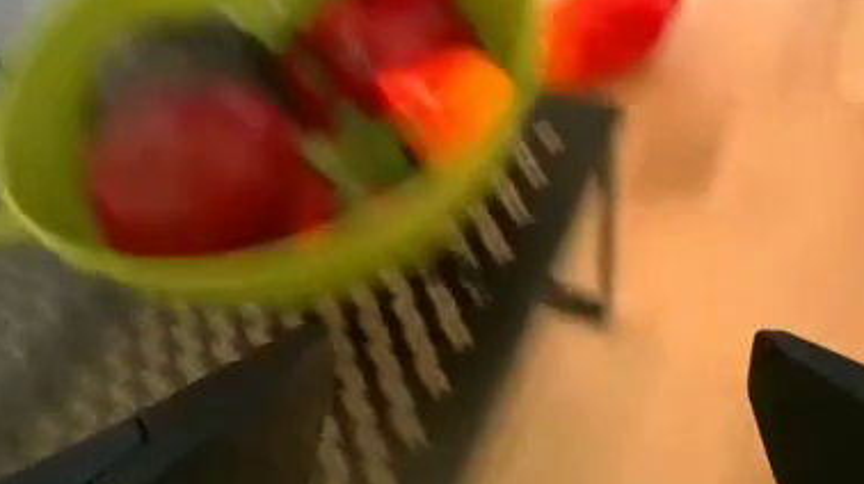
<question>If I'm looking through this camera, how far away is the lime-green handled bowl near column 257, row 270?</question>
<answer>Approximately 6 inches</answer>
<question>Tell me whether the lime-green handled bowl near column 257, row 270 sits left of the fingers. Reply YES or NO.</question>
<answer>YES</answer>
